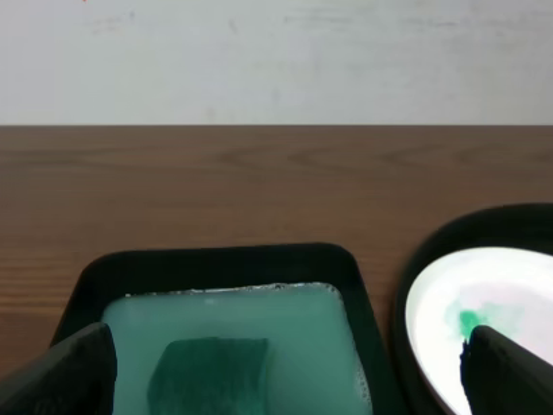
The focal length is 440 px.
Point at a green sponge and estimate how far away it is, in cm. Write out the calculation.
Pixel: (208, 394)
Edges: (150, 386), (263, 386)
Span in pixels = 263 − 150 = 113 px
True span ≈ 6.2 cm
Depth = focal length × true span / span in pixels = 440 × 6.2 / 113 = 24.1 cm
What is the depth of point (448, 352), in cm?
28.4
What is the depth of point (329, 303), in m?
0.320
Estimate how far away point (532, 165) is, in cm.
52.1
